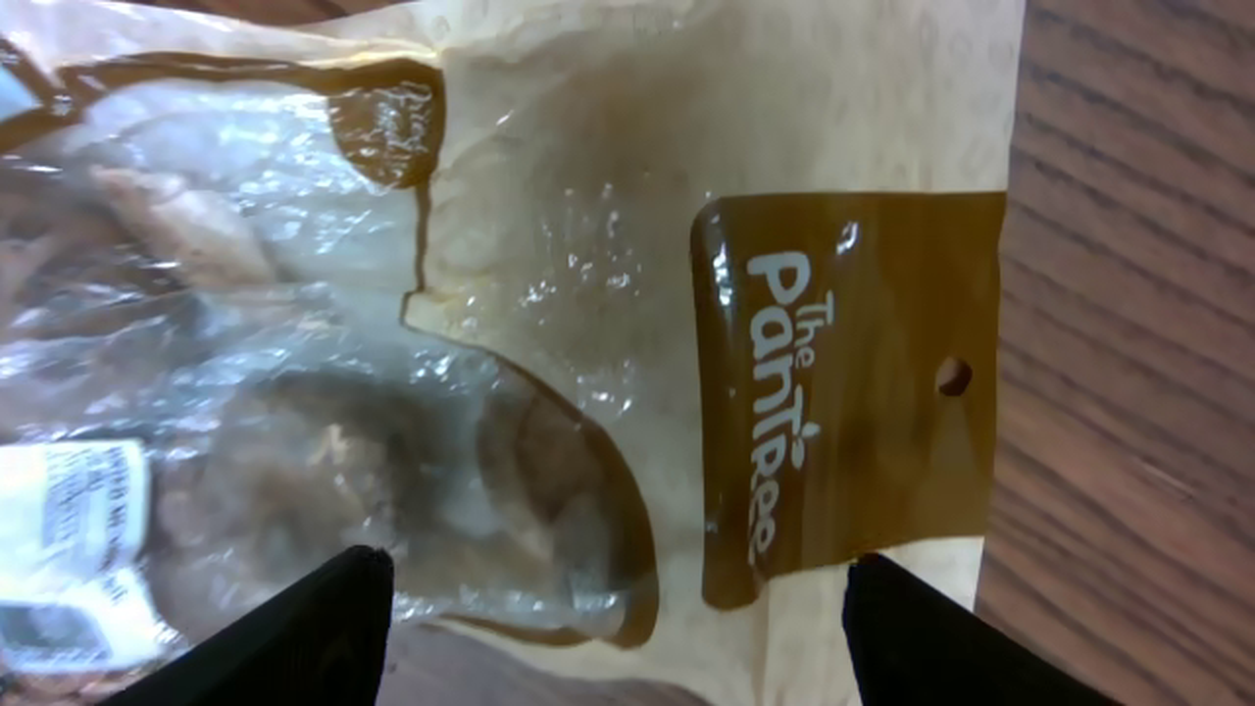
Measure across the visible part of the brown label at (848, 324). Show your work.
Physical size ≈ 6.7 cm
Edges: (848, 195), (848, 559)
Apparent size = 559 − 195 = 364 px
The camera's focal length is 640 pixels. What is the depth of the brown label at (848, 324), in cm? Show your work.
Depth = focal length × physical size / apparent size = 640 × 6.7 / 364 = 11.8 cm
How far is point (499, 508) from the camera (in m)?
0.11
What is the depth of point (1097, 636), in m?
0.14
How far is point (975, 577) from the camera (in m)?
0.14
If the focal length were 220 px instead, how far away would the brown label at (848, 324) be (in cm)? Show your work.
Depth = focal length × physical size / apparent size = 220 × 6.7 / 364 = 4.0 cm
